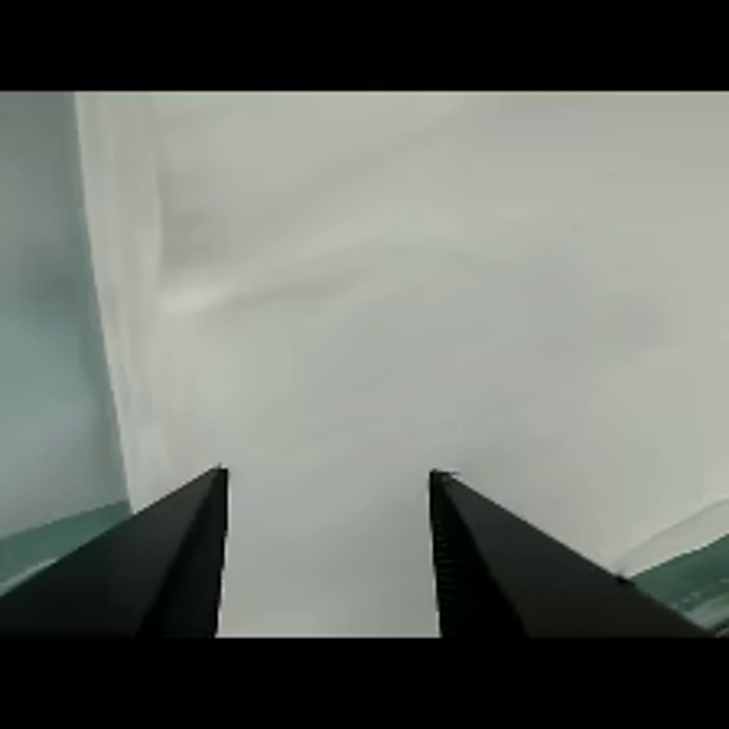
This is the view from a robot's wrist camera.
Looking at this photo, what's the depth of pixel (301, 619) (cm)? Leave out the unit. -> 32.6
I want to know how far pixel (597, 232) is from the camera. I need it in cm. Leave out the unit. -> 27.3
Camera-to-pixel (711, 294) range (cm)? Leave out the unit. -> 33.0
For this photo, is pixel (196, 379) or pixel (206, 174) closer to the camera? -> pixel (206, 174)
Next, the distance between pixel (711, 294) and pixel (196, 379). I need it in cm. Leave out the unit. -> 22.6
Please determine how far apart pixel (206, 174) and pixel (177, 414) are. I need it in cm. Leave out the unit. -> 7.6
